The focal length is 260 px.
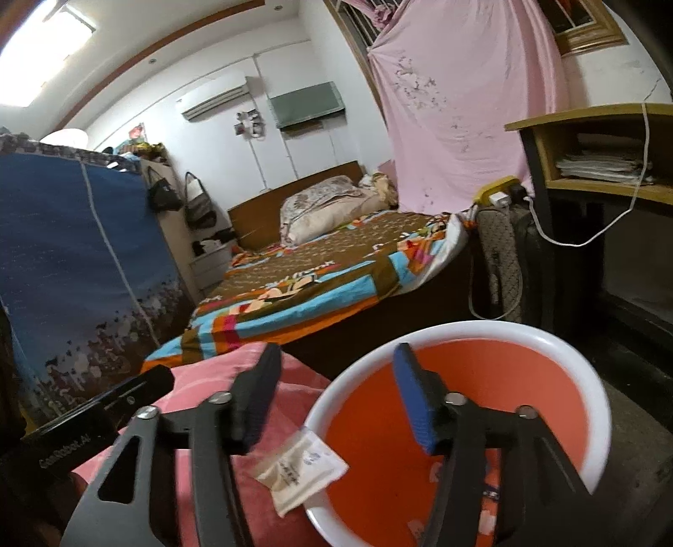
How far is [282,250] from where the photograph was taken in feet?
6.630

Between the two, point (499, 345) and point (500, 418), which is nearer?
point (500, 418)

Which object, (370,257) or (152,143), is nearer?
(370,257)

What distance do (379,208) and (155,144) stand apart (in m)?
2.506

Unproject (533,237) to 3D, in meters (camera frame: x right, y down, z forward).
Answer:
(0.484, -0.106, 0.484)

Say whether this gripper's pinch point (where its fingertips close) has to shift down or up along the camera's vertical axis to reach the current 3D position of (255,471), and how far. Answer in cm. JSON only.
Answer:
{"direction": "down", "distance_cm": 12.0}

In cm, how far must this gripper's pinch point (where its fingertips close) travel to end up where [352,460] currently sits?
16.7

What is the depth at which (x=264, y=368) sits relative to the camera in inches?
3.80

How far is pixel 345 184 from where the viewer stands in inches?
83.25

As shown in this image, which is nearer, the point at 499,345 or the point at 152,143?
the point at 499,345

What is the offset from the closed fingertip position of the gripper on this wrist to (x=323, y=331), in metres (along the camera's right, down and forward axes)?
(-0.027, 0.098, 0.555)

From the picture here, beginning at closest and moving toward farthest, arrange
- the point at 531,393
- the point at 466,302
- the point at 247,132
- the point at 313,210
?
the point at 531,393 < the point at 466,302 < the point at 313,210 < the point at 247,132

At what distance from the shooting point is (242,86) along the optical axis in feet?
6.661

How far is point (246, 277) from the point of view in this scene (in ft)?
5.021

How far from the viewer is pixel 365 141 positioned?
2.223m

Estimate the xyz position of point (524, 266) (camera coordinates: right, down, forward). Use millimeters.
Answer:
(492, -37, 535)

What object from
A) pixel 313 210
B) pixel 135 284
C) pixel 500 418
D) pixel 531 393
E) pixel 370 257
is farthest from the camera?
pixel 313 210

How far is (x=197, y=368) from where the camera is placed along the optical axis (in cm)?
31.2

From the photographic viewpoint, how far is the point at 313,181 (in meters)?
2.472

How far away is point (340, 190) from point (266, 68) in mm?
1830

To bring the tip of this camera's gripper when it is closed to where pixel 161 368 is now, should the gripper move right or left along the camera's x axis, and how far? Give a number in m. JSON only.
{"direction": "left", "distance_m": 0.104}

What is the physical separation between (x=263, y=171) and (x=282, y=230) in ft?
2.564

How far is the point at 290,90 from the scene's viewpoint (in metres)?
2.249

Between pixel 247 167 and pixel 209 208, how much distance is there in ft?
1.901

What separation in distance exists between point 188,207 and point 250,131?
1.030 metres

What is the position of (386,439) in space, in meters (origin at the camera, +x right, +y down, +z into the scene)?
(0.061, 0.184, 0.255)

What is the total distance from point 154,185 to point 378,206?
1894 millimetres
